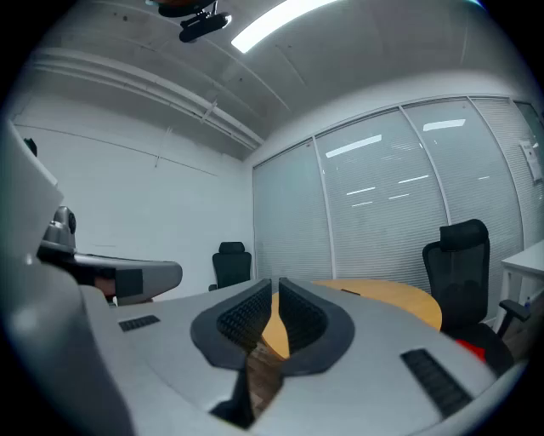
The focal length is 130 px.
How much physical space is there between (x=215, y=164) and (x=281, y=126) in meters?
1.169

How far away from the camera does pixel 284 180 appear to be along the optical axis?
158.2 cm

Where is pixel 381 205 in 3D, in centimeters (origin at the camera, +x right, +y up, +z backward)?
(89.9, 9.5, -90.6)

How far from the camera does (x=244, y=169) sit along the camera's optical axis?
2126 millimetres

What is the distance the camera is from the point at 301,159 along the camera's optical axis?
1466mm

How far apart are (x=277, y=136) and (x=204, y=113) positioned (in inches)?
41.86

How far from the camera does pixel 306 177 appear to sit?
1.394m

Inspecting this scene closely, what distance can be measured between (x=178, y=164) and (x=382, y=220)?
2284 mm

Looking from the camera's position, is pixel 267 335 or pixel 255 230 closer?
pixel 267 335

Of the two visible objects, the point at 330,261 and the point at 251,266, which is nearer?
the point at 330,261

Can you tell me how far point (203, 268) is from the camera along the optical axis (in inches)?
53.95

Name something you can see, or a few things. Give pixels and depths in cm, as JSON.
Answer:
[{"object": "tabletop", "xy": [274, 328], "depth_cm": 44.4}]

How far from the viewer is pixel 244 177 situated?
2.081 metres

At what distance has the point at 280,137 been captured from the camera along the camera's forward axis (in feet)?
5.636

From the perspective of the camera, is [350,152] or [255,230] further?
[255,230]

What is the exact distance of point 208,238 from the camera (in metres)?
1.500

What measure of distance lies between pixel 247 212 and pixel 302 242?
0.952 m

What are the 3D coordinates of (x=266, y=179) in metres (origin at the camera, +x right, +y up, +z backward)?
(-0.123, 0.536, -1.787)
